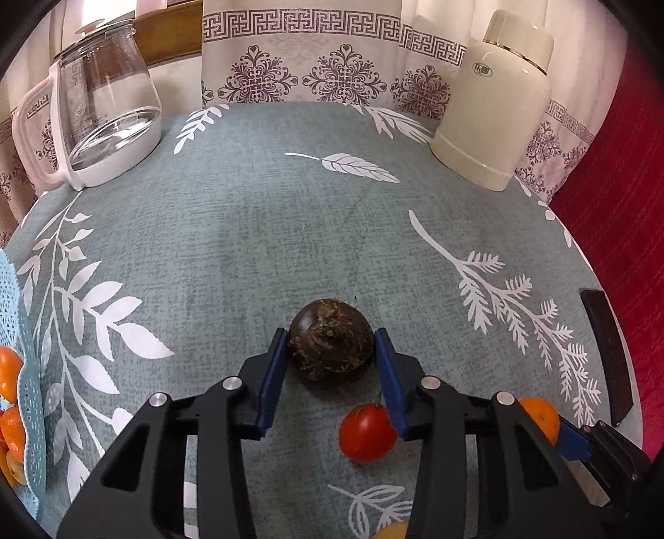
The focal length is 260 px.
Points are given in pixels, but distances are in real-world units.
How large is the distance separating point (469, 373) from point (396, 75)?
0.48 metres

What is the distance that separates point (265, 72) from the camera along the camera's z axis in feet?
1.08

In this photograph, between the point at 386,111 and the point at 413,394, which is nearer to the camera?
the point at 413,394

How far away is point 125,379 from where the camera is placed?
9.7 centimetres

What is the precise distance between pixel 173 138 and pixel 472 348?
378 mm

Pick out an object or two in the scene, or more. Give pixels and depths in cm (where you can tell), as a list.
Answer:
- glass kettle (100, 108)
- red tomato (367, 433): 8.7 cm
- dark brown round fruit (331, 332): 10.9 cm
- cream thermos (494, 100): 19.1 cm
- blue lace plate (29, 386)

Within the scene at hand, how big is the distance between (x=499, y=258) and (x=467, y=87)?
0.680 ft

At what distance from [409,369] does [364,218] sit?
12.6 cm

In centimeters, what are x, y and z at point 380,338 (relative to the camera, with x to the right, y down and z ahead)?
(2.3, 3.0, 11.2)

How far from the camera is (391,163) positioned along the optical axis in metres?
0.25

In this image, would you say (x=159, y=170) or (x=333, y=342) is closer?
(x=333, y=342)

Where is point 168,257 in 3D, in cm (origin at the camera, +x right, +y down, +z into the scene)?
(-10.8, -1.0, 14.7)

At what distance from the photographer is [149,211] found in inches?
6.65

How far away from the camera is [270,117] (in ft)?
0.95

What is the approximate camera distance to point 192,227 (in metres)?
0.16

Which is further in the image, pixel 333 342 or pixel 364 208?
pixel 364 208

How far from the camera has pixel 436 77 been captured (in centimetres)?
37.0

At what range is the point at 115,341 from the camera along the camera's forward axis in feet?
0.35
